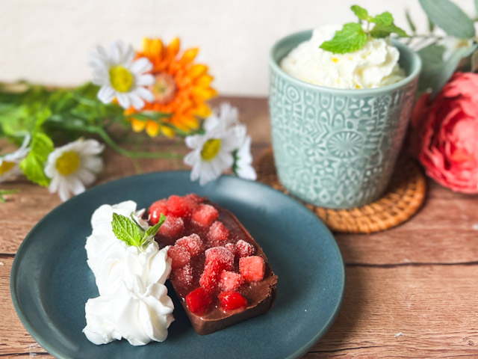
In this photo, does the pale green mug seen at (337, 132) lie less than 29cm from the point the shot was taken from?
No.

